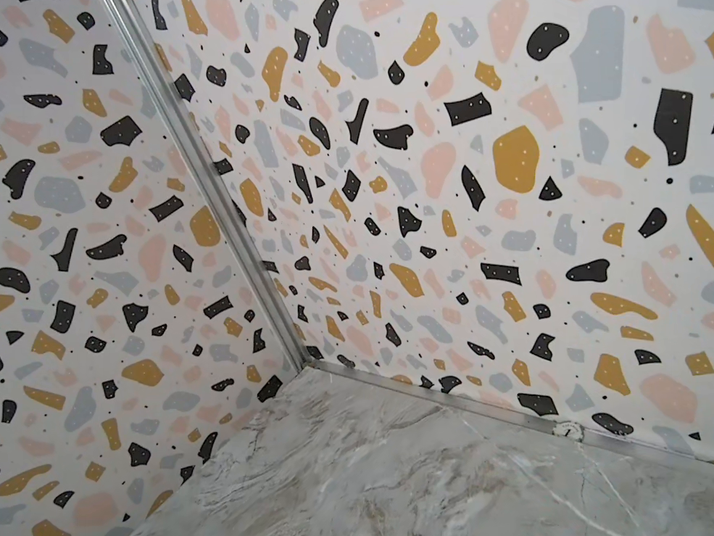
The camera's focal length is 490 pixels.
How much farther the surface at (296, 66) is than the surface at (449, 18) from the camera: 16.9 centimeters.
The real-world distance between the surface at (296, 66) and the surface at (148, 262) is approximately 41.2 centimeters.
The surface at (437, 371) appears at a camera distance of 75.5 centimeters.
Taking depth into account, the surface at (672, 140) and the surface at (449, 18) are 22.9 centimeters apart.
Between the surface at (148, 262) and the surface at (378, 1), the one more in the foreground is the surface at (378, 1).
The straight-line distance between the surface at (378, 1) and the surface at (526, 304) is 35.3 centimeters.
The estimated depth of the surface at (672, 140) from the camera is 38.5 centimeters.
The distance between the camera and the surface at (526, 304) comes out to 57.2 centimeters.
